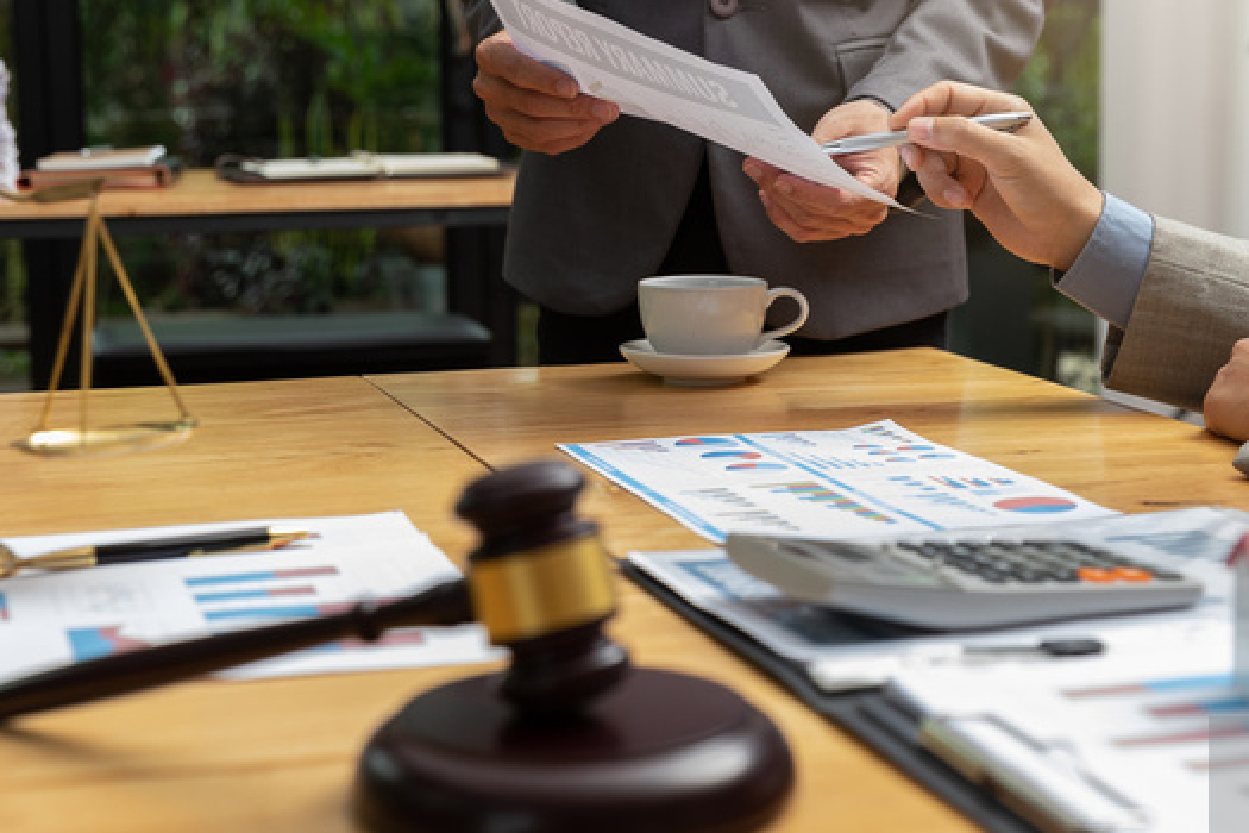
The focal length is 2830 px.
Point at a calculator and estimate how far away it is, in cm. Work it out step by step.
Location: (964, 577)
Opposite edges: (731, 558), (1202, 591)
Apparent size = sqrt((1202 - 731)**2 + (591 - 558)**2) = 472 px
True size ~ 18.4 cm
Depth = focal length * true size / apparent size = 2830 * 18.4 / 472 = 110.3 cm
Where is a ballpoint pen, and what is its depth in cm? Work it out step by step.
Location: (905, 136)
Opposite edges: (821, 148), (1033, 117)
Apparent size = sqrt((1033 - 821)**2 + (148 - 117)**2) = 214 px
True size ~ 12.1 cm
Depth = focal length * true size / apparent size = 2830 * 12.1 / 214 = 160.0 cm
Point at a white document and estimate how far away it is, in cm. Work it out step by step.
Location: (829, 484)
Opposite edges: (557, 446), (1109, 512)
Apparent size = sqrt((1109 - 557)**2 + (512 - 446)**2) = 556 px
True size ~ 26.9 cm
Depth = focal length * true size / apparent size = 2830 * 26.9 / 556 = 136.9 cm
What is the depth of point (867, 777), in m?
1.001
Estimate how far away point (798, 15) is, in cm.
181.5
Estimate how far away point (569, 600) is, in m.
0.959
